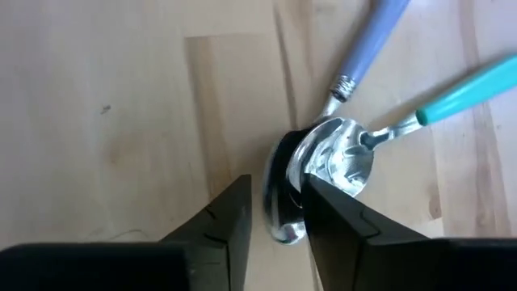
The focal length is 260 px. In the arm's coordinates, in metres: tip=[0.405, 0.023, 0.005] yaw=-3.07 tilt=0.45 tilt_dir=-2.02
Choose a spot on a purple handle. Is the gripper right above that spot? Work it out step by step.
Purple handle: at (354, 72)
Where the gripper would land: (279, 187)
Error right in the picture ≈ 0.041 m
Error up in the picture ≈ 0.056 m
Picture right, in the arm's axes = (cos(yaw), sin(yaw)) = (cos(-3.07), sin(-3.07)) = (-0.997, -0.072)
Picture up, in the arm's axes = (-sin(yaw), cos(yaw)) = (0.072, -0.997)
Move = error right × picture right + error up × picture up = 0.041 × (-0.997, -0.072) + 0.056 × (0.072, -0.997) = (-0.037, -0.059) m
New position = tip + move = (0.405, 0.023) + (-0.037, -0.059) = (0.368, -0.036) m
Distance to move = √((-0.037)² + (-0.059)²) = 0.070 m
Lined up (within 0.02 m)? 0.070 ≥ 0.02, so no
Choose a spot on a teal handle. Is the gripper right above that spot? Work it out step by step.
Teal handle: at (494, 80)
Where the gripper would land: (279, 187)
Error right in the picture ≈ 0.132 m
Error up in the picture ≈ 0.058 m
Picture right, in the arm's axes = (cos(yaw), sin(yaw)) = (cos(-3.07), sin(-3.07)) = (-0.997, -0.072)
Picture up, in the arm's axes = (-sin(yaw), cos(yaw)) = (0.072, -0.997)
Move = error right × picture right + error up × picture up = 0.132 × (-0.997, -0.072) + 0.058 × (0.072, -0.997) = (-0.127, -0.067) m
New position = tip + move = (0.405, 0.023) + (-0.127, -0.067) = (0.278, -0.044) m
Distance to move = √((-0.127)² + (-0.067)²) = 0.144 m
Lined up (within 0.02 m)? 0.144 ≥ 0.02, so no
